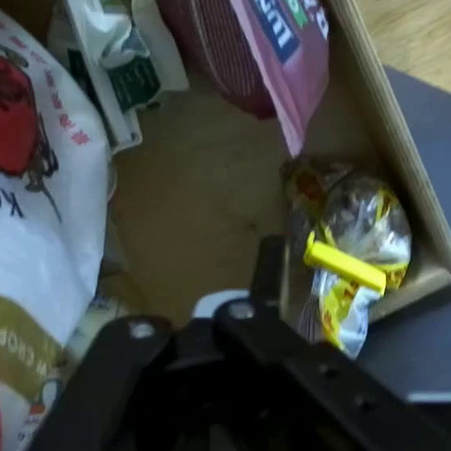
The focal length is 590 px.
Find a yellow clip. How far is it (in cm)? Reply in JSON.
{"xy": [345, 265], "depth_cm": 36.9}
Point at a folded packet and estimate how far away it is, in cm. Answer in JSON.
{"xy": [134, 81], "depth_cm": 30.7}
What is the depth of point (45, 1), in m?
0.389
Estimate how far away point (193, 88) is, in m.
0.411
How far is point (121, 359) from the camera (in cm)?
10.2
